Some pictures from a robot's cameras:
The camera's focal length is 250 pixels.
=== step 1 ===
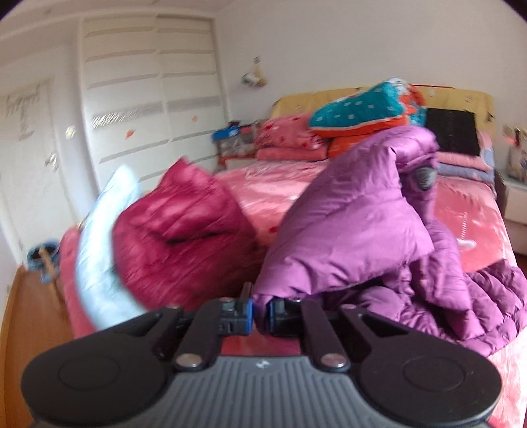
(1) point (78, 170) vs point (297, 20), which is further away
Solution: point (78, 170)
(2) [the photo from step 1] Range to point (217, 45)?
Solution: approx. 2.28 m
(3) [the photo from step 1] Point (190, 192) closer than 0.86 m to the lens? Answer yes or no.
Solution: yes
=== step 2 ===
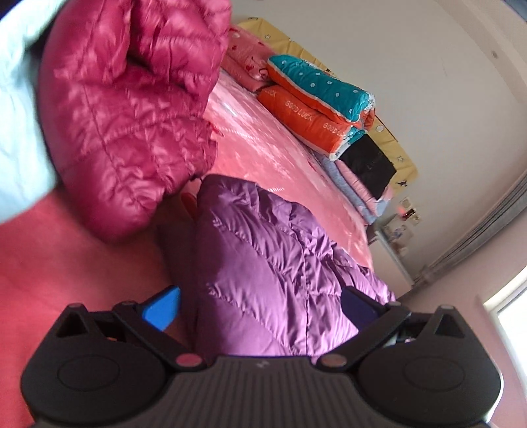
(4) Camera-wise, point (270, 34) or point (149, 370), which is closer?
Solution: point (149, 370)
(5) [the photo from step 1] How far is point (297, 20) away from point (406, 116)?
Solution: approx. 1.49 m
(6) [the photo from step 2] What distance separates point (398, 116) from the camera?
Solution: approx. 1.46 m
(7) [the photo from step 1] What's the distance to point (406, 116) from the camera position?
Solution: approx. 1.04 m
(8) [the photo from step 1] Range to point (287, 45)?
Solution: approx. 1.81 m
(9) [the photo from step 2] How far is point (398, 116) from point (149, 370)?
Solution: approx. 1.95 m
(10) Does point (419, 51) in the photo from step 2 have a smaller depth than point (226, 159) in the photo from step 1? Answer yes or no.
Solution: yes
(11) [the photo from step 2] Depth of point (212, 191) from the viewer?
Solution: approx. 0.22 m
